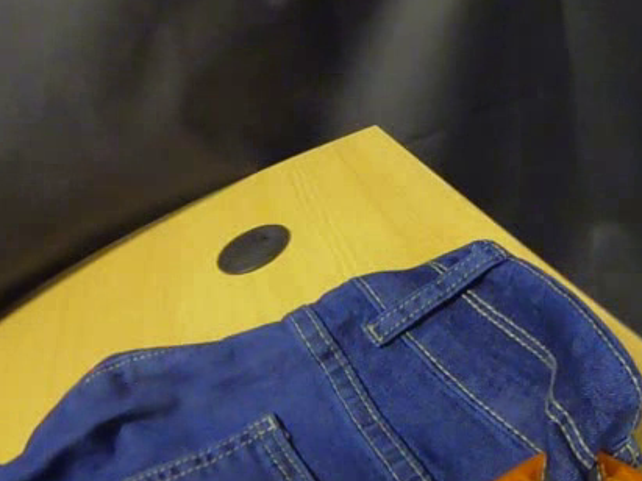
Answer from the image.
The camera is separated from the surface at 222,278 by 0.361 m.
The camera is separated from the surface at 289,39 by 0.425 m.
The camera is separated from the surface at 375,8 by 0.434 m.
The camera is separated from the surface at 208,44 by 0.401 m.
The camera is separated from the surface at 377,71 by 0.472 m.
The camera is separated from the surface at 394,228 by 0.335 m.
